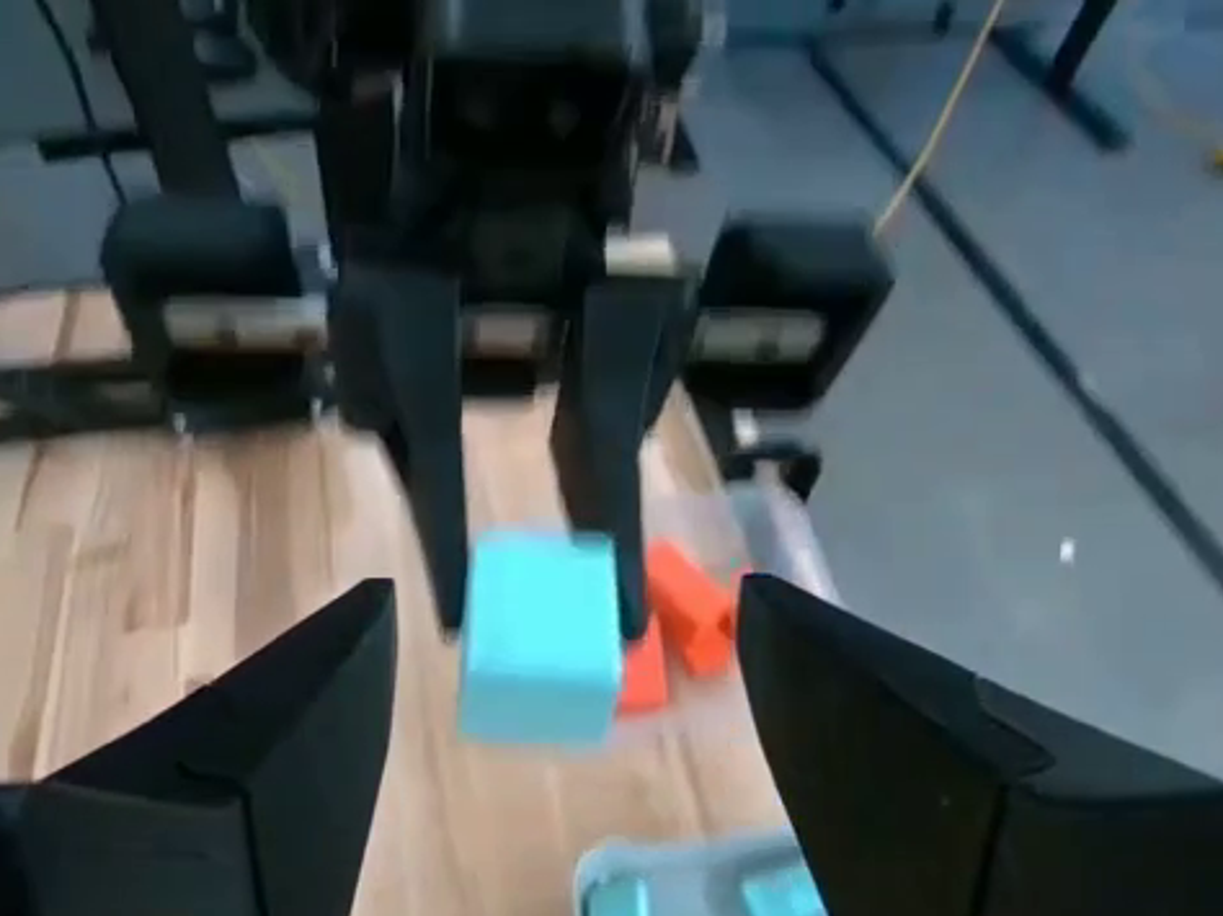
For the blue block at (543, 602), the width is 3 cm.
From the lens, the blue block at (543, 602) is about 16 cm away.
